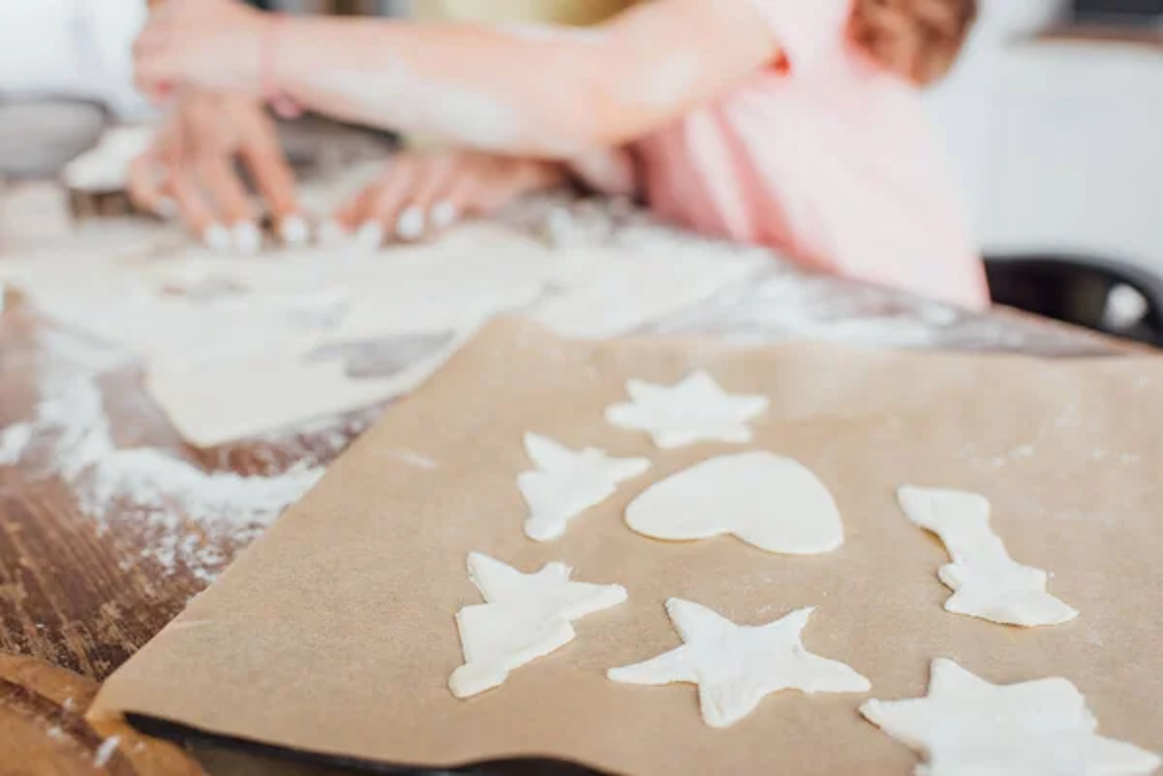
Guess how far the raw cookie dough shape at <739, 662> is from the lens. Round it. 20 inches
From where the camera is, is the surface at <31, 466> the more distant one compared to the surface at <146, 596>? Yes
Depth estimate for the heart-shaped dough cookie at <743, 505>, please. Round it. 23 inches
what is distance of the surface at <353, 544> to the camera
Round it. 22 inches
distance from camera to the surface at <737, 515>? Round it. 22 inches
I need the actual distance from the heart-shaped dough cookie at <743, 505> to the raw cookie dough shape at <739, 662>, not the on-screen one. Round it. 4 inches
